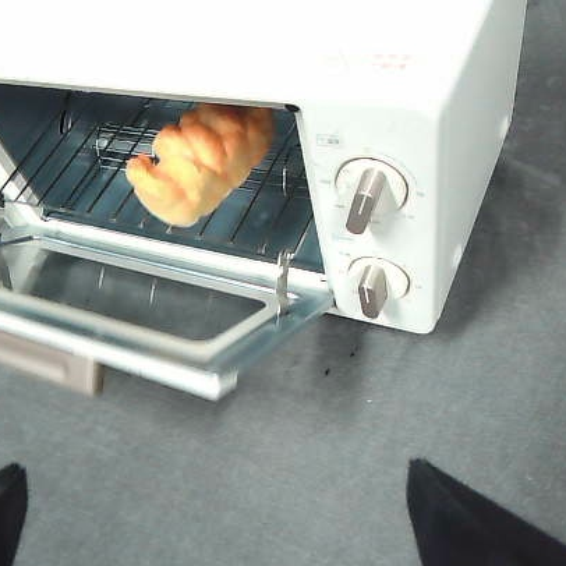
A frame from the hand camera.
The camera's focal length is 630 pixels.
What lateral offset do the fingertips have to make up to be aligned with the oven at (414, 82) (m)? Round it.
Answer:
Right by 0.09 m.
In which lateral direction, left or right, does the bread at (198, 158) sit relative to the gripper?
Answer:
Left.
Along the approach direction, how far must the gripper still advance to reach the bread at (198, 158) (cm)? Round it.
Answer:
Roughly 28 cm.
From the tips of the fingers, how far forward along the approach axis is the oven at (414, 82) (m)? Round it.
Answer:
Roughly 0.19 m.
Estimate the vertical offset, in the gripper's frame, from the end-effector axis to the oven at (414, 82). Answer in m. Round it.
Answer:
Up by 0.07 m.
